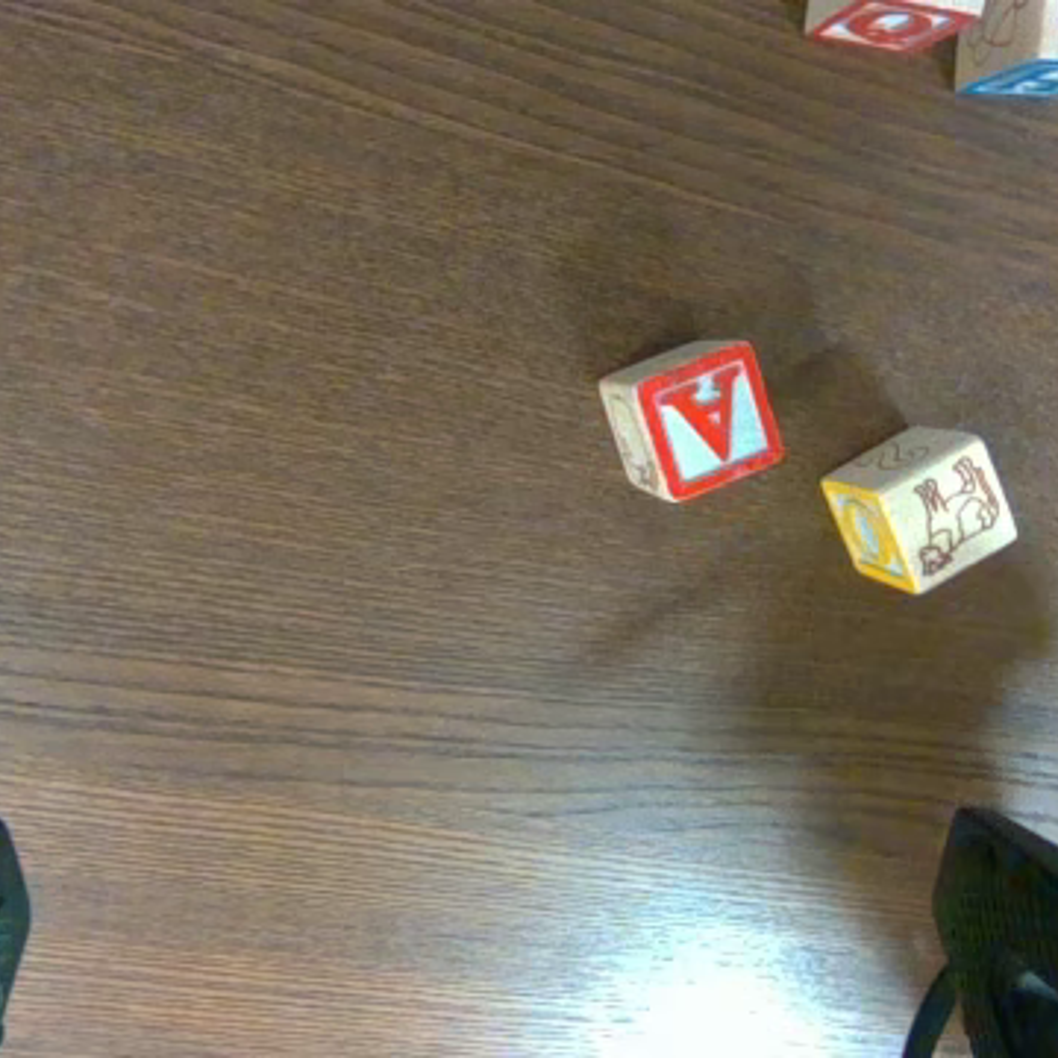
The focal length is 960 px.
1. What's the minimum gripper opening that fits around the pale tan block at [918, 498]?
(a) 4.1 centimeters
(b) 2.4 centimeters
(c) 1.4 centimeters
a
